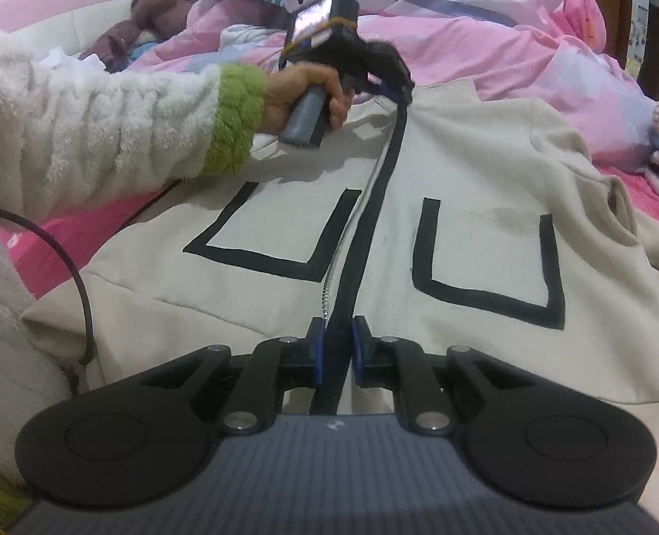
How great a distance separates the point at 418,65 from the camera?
45.8 cm

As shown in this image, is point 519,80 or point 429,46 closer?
point 519,80

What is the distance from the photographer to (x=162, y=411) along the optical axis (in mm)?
58

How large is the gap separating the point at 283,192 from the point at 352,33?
0.184 m

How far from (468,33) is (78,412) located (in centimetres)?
61.4

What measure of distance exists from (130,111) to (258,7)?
2.607 ft

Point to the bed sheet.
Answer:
(67, 215)

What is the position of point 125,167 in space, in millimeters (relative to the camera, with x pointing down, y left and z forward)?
(-84, 176, 232)

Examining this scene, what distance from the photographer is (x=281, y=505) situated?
0.131 ft

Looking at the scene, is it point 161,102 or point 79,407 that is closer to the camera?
point 79,407

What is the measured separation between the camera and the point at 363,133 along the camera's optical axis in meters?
0.357

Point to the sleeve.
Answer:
[90,128]

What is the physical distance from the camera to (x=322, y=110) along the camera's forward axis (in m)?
0.287

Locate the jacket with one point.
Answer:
(461,164)

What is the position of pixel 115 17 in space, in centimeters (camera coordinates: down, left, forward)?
(-105.1, 93.2, 84.8)

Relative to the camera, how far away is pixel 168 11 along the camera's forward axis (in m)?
0.817

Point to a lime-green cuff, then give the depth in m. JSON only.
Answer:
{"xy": [234, 119], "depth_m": 0.261}

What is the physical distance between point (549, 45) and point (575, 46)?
5.3 centimetres

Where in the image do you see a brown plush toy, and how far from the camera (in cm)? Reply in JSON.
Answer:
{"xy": [141, 28], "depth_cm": 83.9}

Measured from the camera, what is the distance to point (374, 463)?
0.163ft

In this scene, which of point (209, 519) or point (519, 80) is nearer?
point (209, 519)

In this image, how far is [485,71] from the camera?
1.280 ft
